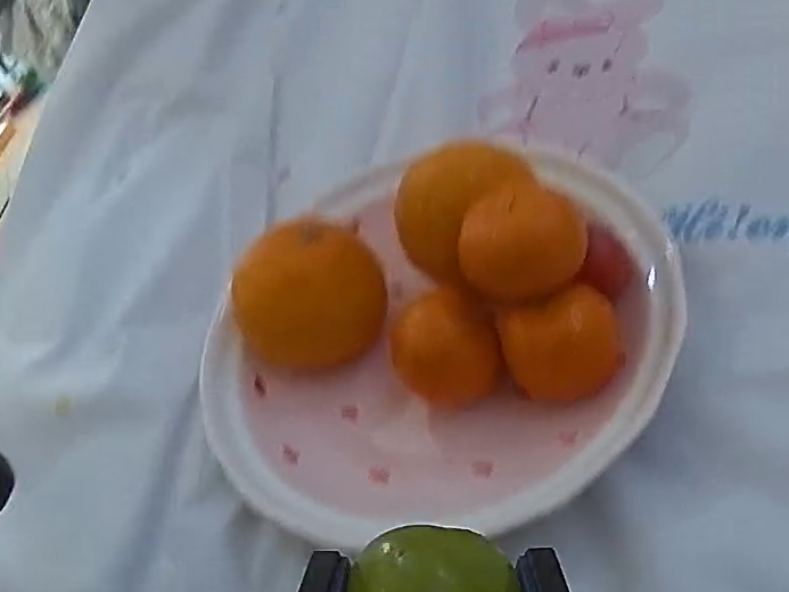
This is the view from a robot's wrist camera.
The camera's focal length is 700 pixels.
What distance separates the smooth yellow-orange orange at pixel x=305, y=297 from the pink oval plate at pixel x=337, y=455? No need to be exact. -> Around 0.06 meters.
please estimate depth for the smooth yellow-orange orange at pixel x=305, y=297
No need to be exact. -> It's 0.27 meters away.
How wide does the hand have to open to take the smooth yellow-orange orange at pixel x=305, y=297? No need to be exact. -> Best guess: 0.06 meters.
